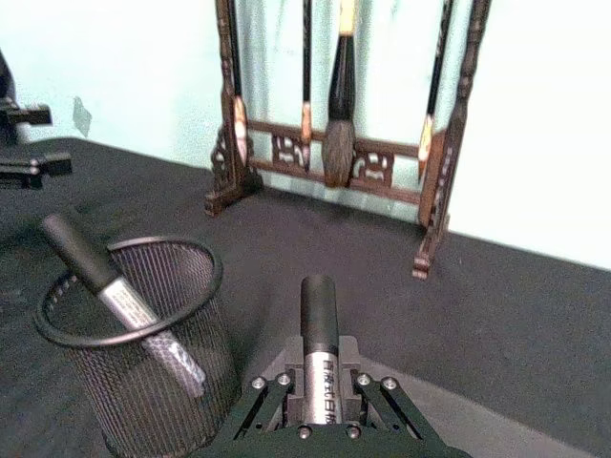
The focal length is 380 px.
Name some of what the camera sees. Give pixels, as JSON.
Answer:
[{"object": "water-based marker", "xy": [319, 324]}]

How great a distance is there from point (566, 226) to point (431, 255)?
13.4 centimetres

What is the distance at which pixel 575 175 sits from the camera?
33.2cm

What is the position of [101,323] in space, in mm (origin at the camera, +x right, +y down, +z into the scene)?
(-109, 51, 201)

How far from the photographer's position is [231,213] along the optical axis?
459 millimetres

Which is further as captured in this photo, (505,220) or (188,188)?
(188,188)

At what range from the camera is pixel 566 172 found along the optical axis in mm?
334

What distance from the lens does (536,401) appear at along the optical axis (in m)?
0.23

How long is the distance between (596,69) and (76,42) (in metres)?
0.73

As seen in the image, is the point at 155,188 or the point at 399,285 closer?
the point at 399,285

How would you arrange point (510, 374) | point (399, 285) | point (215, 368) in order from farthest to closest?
point (399, 285), point (510, 374), point (215, 368)

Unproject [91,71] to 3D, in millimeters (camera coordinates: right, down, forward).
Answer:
(-367, -274, 644)

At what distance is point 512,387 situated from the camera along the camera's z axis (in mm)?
241

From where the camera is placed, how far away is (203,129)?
1.829 ft

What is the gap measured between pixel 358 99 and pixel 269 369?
11.60 inches

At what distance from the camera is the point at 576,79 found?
0.30m

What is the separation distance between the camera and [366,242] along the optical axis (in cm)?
39.6

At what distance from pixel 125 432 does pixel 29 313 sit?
0.18m
